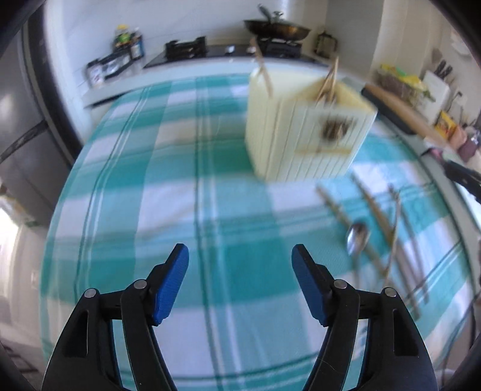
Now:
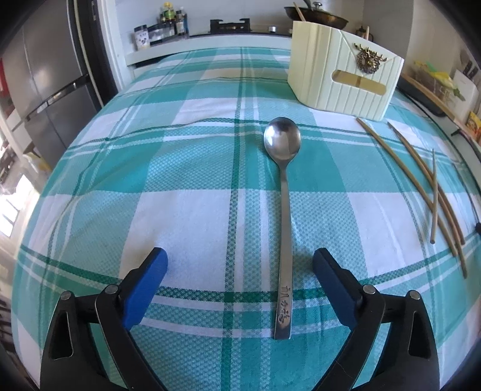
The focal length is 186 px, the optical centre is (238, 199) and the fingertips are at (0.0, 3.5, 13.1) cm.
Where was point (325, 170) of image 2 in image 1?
[279, 275]
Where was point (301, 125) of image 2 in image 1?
[257, 222]
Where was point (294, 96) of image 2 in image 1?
[251, 167]
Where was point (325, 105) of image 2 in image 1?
[284, 179]
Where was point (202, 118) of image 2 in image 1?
[164, 222]
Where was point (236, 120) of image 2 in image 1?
[196, 225]
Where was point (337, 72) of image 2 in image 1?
[297, 147]
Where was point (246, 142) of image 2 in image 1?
[209, 257]
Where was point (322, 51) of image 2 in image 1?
[282, 133]
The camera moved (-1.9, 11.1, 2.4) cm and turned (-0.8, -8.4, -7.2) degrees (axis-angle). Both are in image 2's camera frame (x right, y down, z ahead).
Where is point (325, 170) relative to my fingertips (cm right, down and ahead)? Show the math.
In image 1: (279, 275)
Lens distortion: too large to triangulate
Depth by eye ≈ 15.5 cm
Right of the camera ≈ 7.8 cm
Down from the camera ≈ -2.7 cm
From the fingertips = (right, down, depth) - fingertips = (7.8, -2.7, 15.5) - (0.0, 3.5, 13.1) = (7.8, -6.2, 2.4) cm
Would closing now pinch that exact spot? no
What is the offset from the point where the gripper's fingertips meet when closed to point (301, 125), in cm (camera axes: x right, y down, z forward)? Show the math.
In image 1: (257, 222)
Lens distortion: large, but it mostly cancels out here
Without the rotation = (257, 222) rotated by (0.8, 8.4, 7.2) degrees = (282, 224)
Parallax in y = 224 - 125 = 99 px
Pixels from centre = 224 - 199 = 25 px
Depth = (focal length · move down - pixels from centre · move ahead) / parallax = (186 · 11.1 - 25 · 2.4) / 99 = (2064.6 - 60) / 99 = 2004.6 / 99 = 20.2 cm
Right of the camera ≈ 7.5 cm
Down from the camera ≈ -8.8 cm
From the fingertips = (right, down, depth) - fingertips = (7.5, -8.8, 20.2) - (0.0, 3.5, 13.1) = (7.5, -12.3, 7.1) cm
Would closing now pinch that exact spot? no
